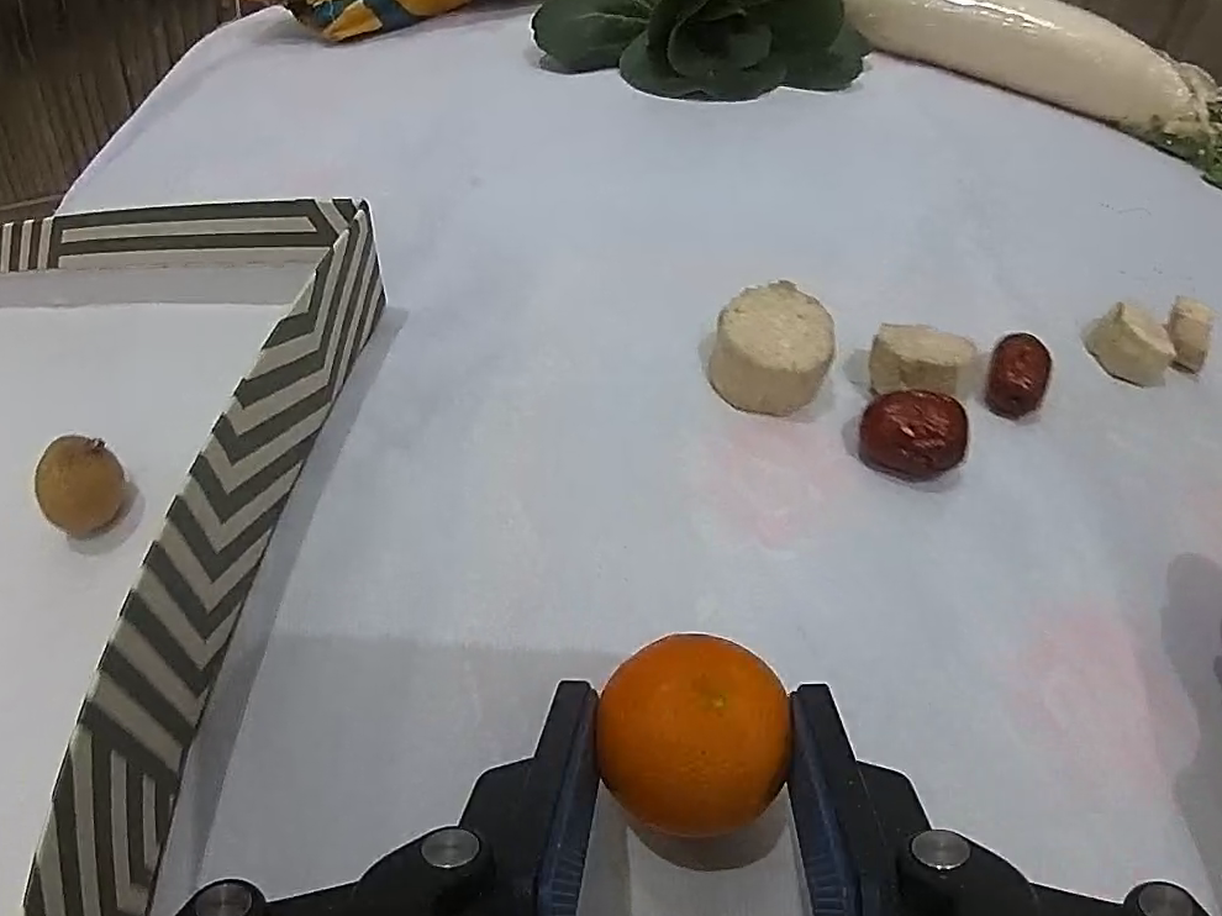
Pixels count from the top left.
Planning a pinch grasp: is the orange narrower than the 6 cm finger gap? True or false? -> true
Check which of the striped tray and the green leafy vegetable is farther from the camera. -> green leafy vegetable
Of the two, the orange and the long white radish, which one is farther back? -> long white radish
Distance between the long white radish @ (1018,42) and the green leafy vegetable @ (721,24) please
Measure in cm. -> 18.8
